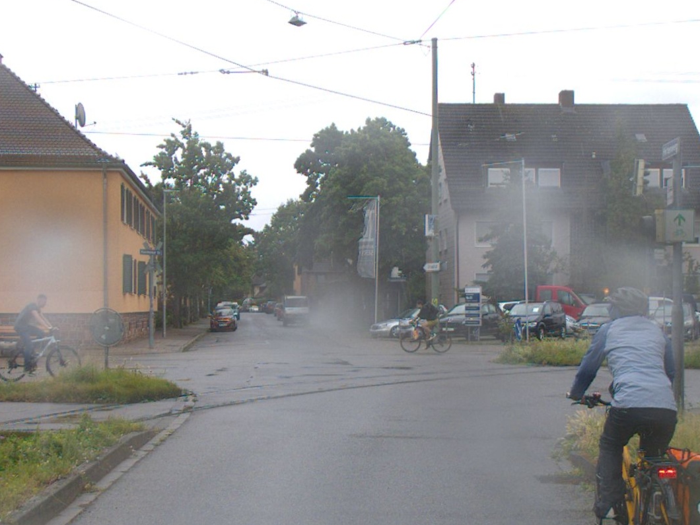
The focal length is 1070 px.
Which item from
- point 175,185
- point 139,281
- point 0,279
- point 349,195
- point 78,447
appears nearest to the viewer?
point 78,447

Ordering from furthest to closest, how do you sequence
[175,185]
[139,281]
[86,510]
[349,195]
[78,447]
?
[175,185]
[349,195]
[139,281]
[78,447]
[86,510]

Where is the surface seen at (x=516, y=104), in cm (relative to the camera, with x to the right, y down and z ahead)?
(1069, -967, 6917)

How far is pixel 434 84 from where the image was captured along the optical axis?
1737 inches

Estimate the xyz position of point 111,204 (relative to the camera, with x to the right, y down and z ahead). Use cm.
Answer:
(-918, -213, 4103)

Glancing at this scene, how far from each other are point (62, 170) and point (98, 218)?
218cm

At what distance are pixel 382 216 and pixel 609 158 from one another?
650 inches

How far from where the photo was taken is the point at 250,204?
218 feet

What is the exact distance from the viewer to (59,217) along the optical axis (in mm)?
40793

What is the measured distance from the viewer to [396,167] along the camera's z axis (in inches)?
2328

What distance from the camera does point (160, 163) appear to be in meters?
66.2

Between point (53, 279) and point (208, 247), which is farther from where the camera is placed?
point (208, 247)

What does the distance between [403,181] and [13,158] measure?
24.2 metres

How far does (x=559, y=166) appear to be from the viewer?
63289 millimetres

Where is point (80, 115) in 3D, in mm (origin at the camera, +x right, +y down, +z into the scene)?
(-11389, -5941, 45041)

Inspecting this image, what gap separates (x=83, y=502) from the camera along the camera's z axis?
8.21 m

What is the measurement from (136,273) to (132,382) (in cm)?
2977

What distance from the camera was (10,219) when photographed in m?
40.6

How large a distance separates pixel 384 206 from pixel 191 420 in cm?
4363

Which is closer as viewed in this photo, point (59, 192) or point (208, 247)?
point (59, 192)

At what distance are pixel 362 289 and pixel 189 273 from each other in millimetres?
10899

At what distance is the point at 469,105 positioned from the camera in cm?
6884

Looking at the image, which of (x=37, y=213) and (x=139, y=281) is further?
(x=139, y=281)
